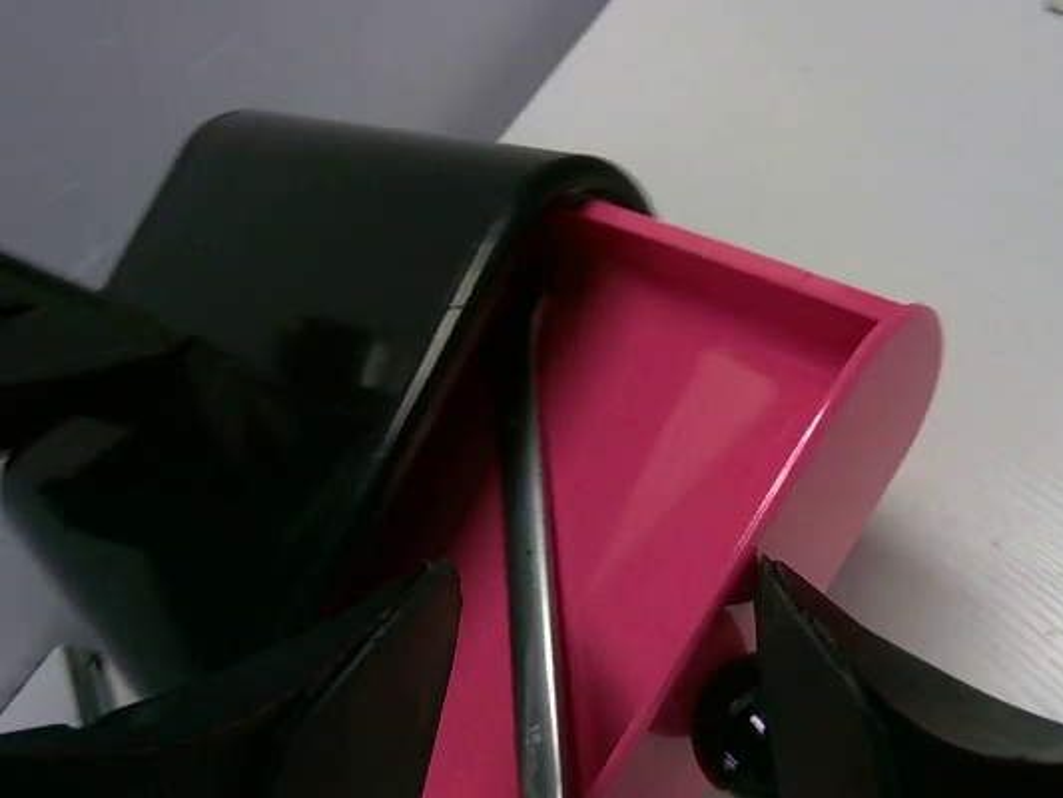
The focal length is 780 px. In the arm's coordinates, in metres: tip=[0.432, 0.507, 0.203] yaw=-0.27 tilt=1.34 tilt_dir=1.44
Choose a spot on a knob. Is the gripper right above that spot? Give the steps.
Knob: at (734, 729)
Going straight down, the gripper lands at: (679, 615)
Error right in the picture ≈ 0.015 m
Error up in the picture ≈ -0.026 m
Picture right, in the arm's axes = (cos(yaw), sin(yaw)) = (cos(-0.27), sin(-0.27)) = (0.964, -0.267)
Picture up, in the arm's axes = (-sin(yaw), cos(yaw)) = (0.267, 0.964)
Move = error right * picture right + error up * picture up = 0.015 * (0.964, -0.267) + (-0.026) * (0.267, 0.964) = (0.008, -0.029) m
Target = tip + move = (0.432, 0.507) + (0.008, -0.029) = (0.440, 0.478) m
Distance to move = sqrt(0.008^2 + (-0.029)^2) = 0.030 m
Lined up (within 0.02 m)? 0.030 >= 0.02, so no
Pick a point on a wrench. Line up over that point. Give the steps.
Wrench: at (529, 599)
Going straight down, the gripper lands at: (679, 615)
Error right in the picture ≈ -0.033 m
Error up in the picture ≈ 0.005 m
Picture right, in the arm's axes = (cos(yaw), sin(yaw)) = (cos(-0.27), sin(-0.27)) = (0.964, -0.267)
Picture up, in the arm's axes = (-sin(yaw), cos(yaw)) = (0.267, 0.964)
Move = error right * picture right + error up * picture up = -0.033 * (0.964, -0.267) + 0.005 * (0.267, 0.964) = (-0.030, 0.014) m
Target = tip + move = (0.432, 0.507) + (-0.030, 0.014) = (0.402, 0.521) m
Distance to move = sqrt((-0.030)^2 + 0.014^2) = 0.033 m
Lined up to begin with (within 0.02 m)? 0.033 >= 0.02, so no
